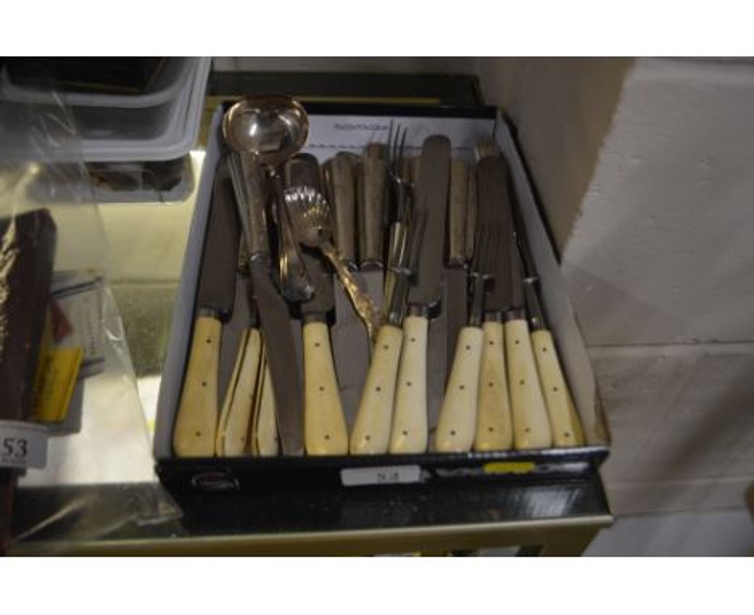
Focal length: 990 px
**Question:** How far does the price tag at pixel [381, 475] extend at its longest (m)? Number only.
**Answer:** 0.048

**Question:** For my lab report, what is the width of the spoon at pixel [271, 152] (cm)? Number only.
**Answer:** 5.1

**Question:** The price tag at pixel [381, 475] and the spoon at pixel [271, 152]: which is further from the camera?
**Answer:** spoon

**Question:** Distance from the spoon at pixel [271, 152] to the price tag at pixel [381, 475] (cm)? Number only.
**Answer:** 25.9

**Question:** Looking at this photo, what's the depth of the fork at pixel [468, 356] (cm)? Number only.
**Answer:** 61.3

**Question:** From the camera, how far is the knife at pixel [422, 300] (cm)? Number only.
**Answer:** 63.5

